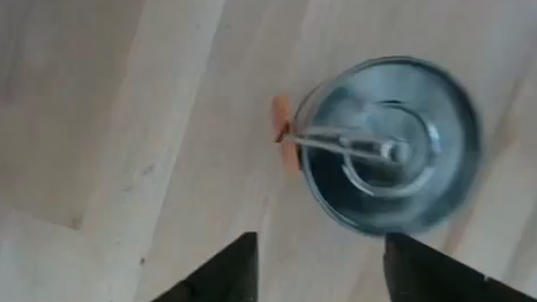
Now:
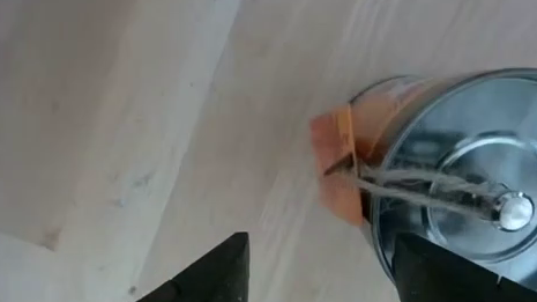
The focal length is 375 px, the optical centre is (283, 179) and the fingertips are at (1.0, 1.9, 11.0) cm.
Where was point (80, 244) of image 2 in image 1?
[99, 224]
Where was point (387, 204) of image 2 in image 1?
[313, 153]
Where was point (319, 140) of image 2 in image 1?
[275, 118]
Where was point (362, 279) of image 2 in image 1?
[327, 239]
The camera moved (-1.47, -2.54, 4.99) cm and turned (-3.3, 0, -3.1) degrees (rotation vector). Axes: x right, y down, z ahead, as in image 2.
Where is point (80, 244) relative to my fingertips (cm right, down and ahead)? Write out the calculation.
Match in image 1: (99, 224)
Lens distortion: small
Corrected for the turn = (99, 224) rotated by (3.3, 0, 3.1) degrees = (98, 192)
Parallax in y = 192 − 244 = -52 px
Pixels from centre = 192 − 179 = 13 px
Depth = (focal length × move down − pixels from centre × move ahead) / parallax = (375 × (-2.54) − 13 × 4.99) / (-52) = (-952.5 − 64.87) / (-52) = -1017.37 / (-52) = 19.6 cm
Right of the camera = (x − centre x) × depth / focal length = (80 − 283) × 19.6 / 375 = -10.6 cm
Down from the camera = (y − centre y) × depth / focal length = (244 − 179) × 19.6 / 375 = 3.4 cm
Offset = (right, down, depth) − fingertips = (-10.6, 3.4, 19.6) − (1.0, 1.9, 11.0) = (-11.6, 1.5, 8.6) cm
Between the fingers? no
